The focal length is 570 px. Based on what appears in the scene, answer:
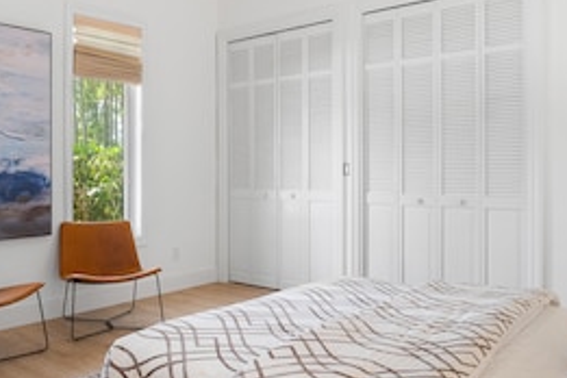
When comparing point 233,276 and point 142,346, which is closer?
point 142,346

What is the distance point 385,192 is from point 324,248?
75 cm

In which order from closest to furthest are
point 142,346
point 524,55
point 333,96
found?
1. point 142,346
2. point 524,55
3. point 333,96

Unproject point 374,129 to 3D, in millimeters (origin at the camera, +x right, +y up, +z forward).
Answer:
(695, 492, 4781)

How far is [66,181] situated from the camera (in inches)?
167

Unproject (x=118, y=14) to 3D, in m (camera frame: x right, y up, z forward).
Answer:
(-1.43, 1.49, 4.64)

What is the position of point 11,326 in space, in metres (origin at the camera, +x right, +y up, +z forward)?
(-1.98, -1.00, 3.90)

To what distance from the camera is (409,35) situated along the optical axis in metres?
4.58

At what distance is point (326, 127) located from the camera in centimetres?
502

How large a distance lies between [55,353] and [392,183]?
2816 mm

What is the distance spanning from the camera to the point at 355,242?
4827 millimetres

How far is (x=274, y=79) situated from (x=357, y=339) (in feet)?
11.8

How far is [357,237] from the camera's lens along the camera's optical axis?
15.8 ft

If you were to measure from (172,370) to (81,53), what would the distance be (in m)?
3.25

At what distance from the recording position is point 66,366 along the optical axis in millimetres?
3262

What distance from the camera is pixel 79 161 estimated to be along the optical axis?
451 cm

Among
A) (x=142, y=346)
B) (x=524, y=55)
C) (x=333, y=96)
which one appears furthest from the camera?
(x=333, y=96)

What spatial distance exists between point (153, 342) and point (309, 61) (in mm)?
3534

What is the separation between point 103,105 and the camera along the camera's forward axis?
4674 millimetres

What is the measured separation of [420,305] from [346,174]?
7.51ft

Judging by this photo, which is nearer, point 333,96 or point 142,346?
point 142,346

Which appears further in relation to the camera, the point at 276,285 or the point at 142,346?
the point at 276,285

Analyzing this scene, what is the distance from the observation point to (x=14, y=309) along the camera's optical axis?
391 cm
